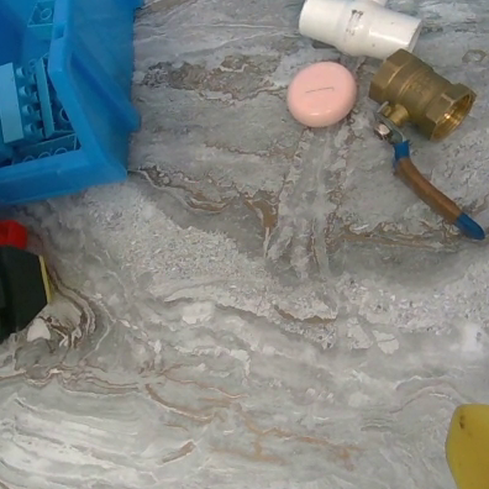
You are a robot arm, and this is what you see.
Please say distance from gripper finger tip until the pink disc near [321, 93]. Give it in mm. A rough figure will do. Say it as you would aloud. two hundred ninety-six millimetres
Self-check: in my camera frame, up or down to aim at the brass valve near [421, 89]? up
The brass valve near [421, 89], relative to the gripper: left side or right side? right
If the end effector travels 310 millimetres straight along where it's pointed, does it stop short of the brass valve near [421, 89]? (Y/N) N
